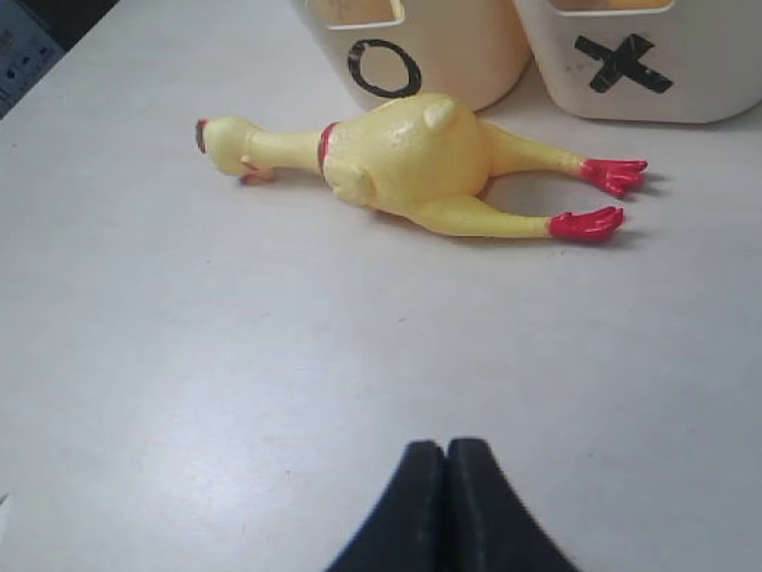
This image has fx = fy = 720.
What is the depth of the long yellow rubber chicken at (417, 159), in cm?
46.5
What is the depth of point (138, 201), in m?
0.666
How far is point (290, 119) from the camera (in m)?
0.655
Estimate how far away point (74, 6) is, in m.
1.695
